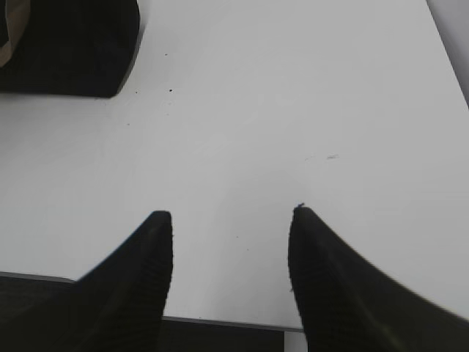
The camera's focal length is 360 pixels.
How deep is the bag located at (15, 11) relative to the fingertips, in the gripper's pointing direction?
Around 0.268 meters forward.
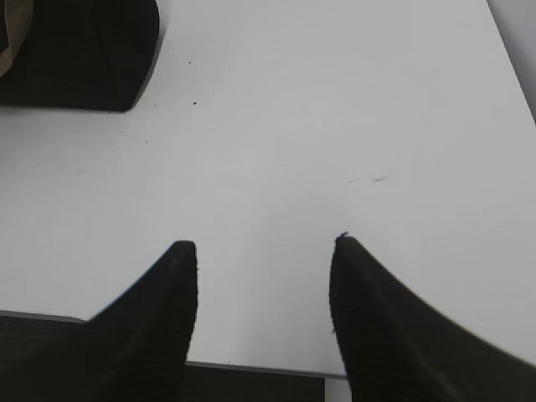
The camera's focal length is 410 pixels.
How deep is the bag located at (12, 29) relative to the fingertips, in the gripper's pointing direction?
Around 0.256 meters forward.
